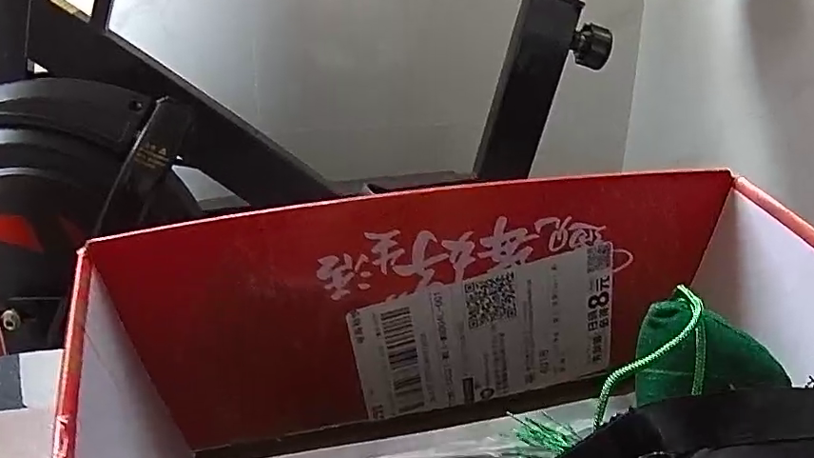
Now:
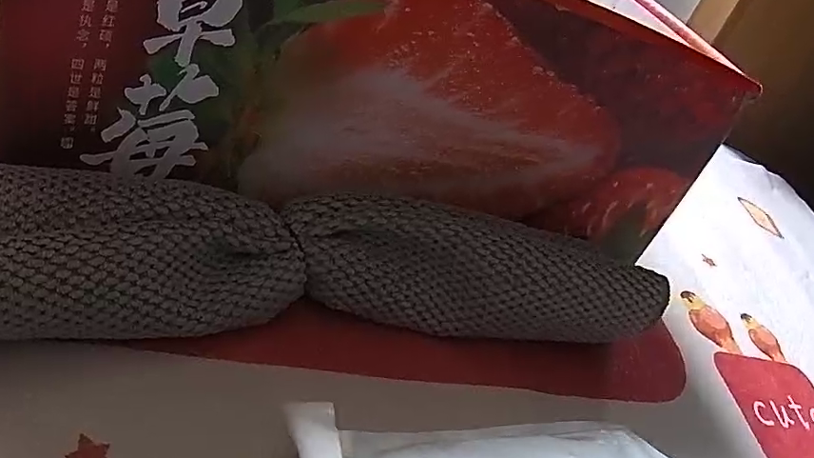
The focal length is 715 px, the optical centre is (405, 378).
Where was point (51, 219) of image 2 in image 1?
out of view
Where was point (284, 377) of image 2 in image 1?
out of view
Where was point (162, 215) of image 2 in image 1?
out of view
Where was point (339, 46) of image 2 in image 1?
out of view
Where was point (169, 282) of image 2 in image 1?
out of view
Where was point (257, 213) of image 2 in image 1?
out of view
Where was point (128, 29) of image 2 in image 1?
out of view
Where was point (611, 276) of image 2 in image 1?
out of view
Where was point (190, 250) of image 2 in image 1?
out of view
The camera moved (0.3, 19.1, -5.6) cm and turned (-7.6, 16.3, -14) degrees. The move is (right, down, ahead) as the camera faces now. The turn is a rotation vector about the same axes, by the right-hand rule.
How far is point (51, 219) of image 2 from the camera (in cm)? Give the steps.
In image 1: out of view, so can't triangulate
Depth ~ 19.0 cm
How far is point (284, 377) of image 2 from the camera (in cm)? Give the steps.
In image 1: out of view, so can't triangulate
Depth ~ 23.4 cm
